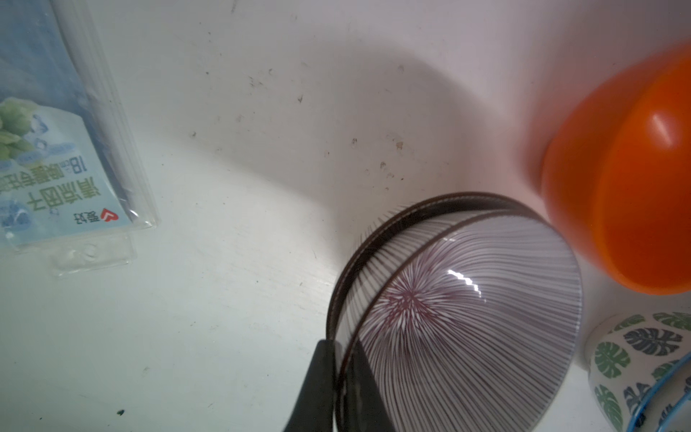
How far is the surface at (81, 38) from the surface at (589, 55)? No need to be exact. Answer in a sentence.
The Euclidean distance from the surface at (81, 38) to the surface at (589, 55) measures 26 cm.

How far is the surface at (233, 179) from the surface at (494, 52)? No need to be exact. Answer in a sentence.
The Euclidean distance from the surface at (233, 179) to the surface at (494, 52) measures 16 cm.

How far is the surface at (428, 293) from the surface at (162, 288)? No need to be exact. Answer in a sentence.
The Euclidean distance from the surface at (428, 293) to the surface at (162, 288) measures 16 cm.

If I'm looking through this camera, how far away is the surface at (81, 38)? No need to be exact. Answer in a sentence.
The surface at (81, 38) sits 11 cm from the camera.

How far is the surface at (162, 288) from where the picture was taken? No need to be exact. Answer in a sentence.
The z-distance from the camera to the surface at (162, 288) is 15 cm.

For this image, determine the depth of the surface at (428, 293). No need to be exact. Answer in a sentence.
In this image, the depth of the surface at (428, 293) is roughly 14 cm.

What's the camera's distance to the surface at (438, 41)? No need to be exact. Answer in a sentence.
The surface at (438, 41) lies at roughly 13 cm from the camera.

